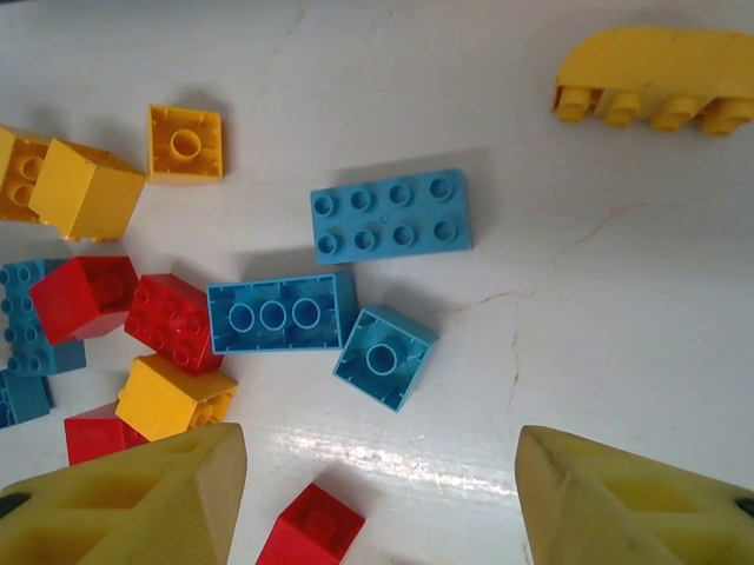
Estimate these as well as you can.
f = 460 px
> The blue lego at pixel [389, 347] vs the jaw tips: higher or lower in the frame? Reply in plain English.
The blue lego at pixel [389, 347] is higher in the frame.
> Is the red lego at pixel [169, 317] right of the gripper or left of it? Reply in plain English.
Easy: left.
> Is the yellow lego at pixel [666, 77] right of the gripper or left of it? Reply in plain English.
Easy: right.
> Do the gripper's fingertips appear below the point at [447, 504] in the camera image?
Nope.
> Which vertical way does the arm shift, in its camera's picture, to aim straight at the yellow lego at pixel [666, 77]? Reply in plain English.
Up, in its own frame.
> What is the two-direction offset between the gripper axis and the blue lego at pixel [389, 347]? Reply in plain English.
You'd move 0.1 inches right and 1.4 inches down.
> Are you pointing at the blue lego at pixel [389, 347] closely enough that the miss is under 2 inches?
yep
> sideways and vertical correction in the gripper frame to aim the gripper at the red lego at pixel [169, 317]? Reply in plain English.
You'd move 3.9 inches left and 1.6 inches down.
